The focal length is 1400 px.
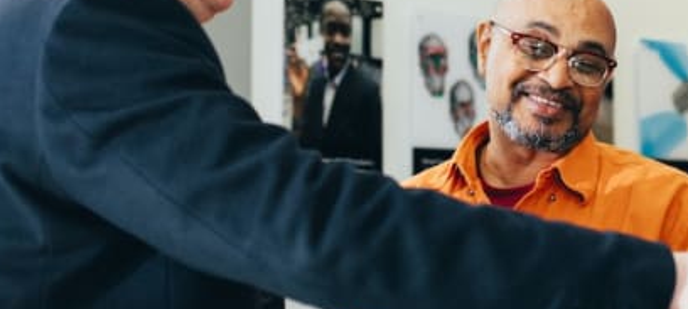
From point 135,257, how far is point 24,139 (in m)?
0.15

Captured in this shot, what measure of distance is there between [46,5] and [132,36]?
0.10m

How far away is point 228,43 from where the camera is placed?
12.9ft

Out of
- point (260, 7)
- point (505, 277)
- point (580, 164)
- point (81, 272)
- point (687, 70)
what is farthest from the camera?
point (687, 70)

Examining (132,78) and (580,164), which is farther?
(580,164)

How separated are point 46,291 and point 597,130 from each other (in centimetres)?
420

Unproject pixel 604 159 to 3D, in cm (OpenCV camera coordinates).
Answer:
(49, 1, 263)

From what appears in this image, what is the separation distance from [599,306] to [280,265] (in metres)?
0.26

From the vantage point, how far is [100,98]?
122 cm

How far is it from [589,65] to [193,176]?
1.59 metres

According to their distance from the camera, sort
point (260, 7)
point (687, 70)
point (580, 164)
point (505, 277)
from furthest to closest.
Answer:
point (687, 70) > point (260, 7) > point (580, 164) > point (505, 277)

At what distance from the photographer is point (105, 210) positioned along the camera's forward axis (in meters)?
1.23

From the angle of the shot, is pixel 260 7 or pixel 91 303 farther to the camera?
pixel 260 7

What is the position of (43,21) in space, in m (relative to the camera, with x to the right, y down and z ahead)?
(-0.27, -0.12, 1.27)

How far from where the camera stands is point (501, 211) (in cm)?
116

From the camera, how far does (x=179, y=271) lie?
133 centimetres

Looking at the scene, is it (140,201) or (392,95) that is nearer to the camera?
(140,201)

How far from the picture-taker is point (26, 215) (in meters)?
1.32

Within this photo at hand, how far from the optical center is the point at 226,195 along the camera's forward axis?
1159 millimetres

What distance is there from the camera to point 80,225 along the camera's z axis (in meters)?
1.32

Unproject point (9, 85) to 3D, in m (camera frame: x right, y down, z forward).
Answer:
(-0.30, -0.06, 1.30)

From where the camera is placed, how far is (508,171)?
2.68m

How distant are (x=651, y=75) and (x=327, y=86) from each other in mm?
1603
